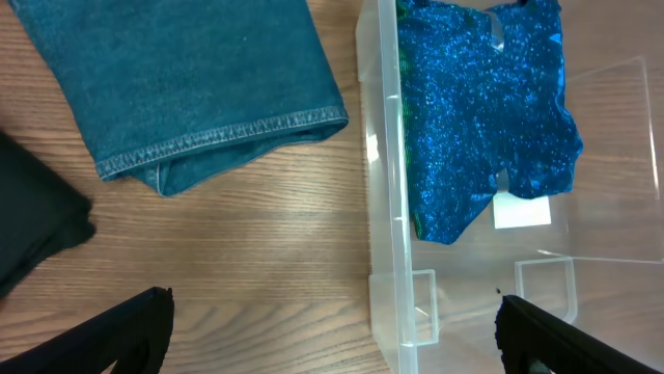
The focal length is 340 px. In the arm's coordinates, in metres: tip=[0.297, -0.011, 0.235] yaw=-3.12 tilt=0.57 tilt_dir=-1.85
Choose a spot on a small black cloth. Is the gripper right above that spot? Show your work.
Small black cloth: pixel (45, 209)
Going straight down, the gripper lands at: (287, 241)
Offset right in the image ≈ -0.199 m
Offset up in the image ≈ 0.029 m
Image right, in the arm's axes = (cos(yaw), sin(yaw)) = (cos(-3.12), sin(-3.12)) = (-1.000, -0.022)
Image up, in the arm's axes = (-sin(yaw), cos(yaw)) = (0.022, -1.000)
Move = offset right × image right + offset up × image up = -0.199 × (-1.000, -0.022) + 0.029 × (0.022, -1.000) = (0.200, -0.025) m
Goal = tip + move = (0.297, -0.011) + (0.200, -0.025) = (0.497, -0.036) m
Length of the move = √(0.200² + (-0.025)²) = 0.202 m
Lined up (within 0.02 m)? 0.202 ≥ 0.02, so no
